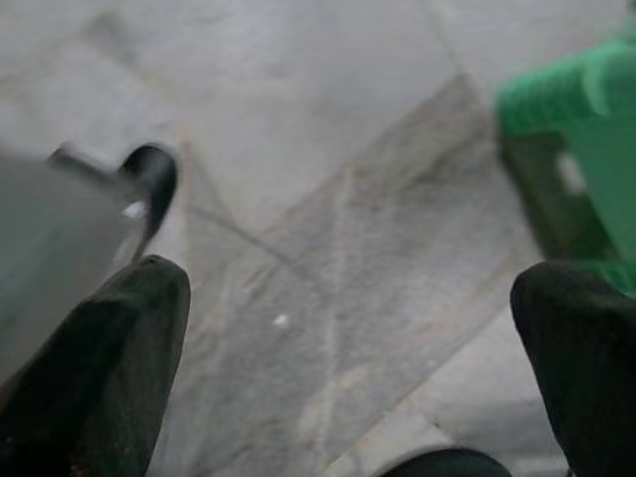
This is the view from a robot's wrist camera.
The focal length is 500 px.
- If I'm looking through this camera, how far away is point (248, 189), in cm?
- 62.6 cm
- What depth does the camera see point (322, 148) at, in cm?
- 64.1 cm
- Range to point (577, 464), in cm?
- 8.0 cm
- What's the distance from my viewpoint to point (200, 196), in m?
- 0.615 m
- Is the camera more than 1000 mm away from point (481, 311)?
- no
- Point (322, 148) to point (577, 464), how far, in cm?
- 58.2 cm
